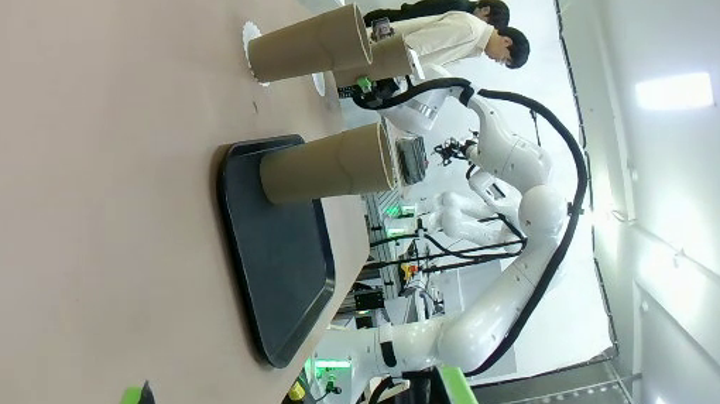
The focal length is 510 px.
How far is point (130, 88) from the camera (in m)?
0.405
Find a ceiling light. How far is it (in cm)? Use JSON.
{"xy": [689, 91], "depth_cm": 245.1}
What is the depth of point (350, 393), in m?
1.065
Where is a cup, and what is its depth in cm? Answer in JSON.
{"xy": [346, 163], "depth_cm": 59.3}
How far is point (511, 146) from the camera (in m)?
1.089
